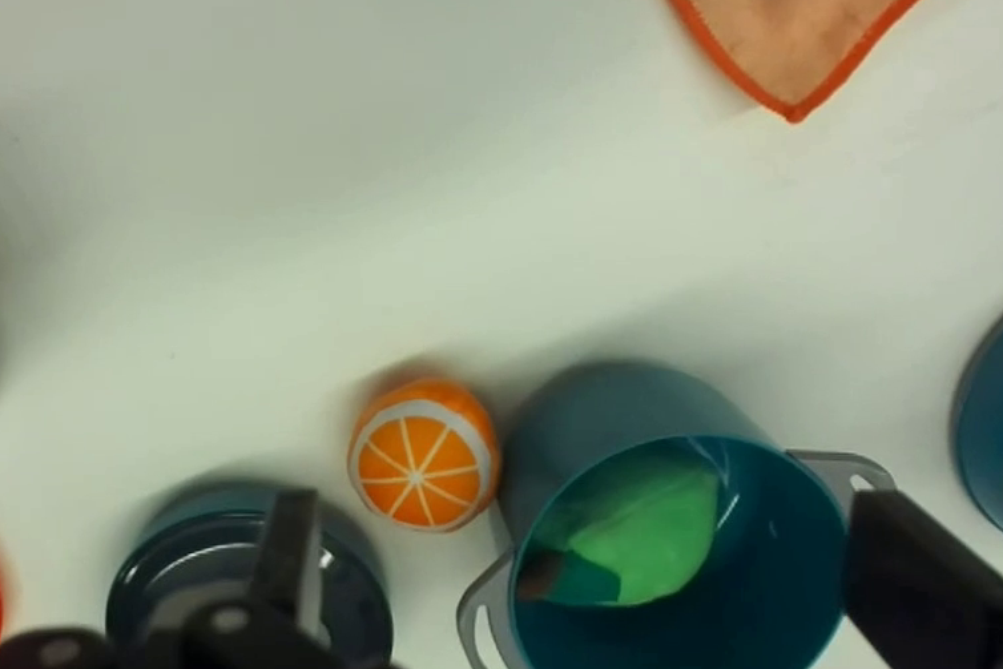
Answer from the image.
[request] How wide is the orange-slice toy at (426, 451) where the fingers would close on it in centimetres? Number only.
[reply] 5.4
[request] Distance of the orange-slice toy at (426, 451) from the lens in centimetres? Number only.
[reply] 33.7
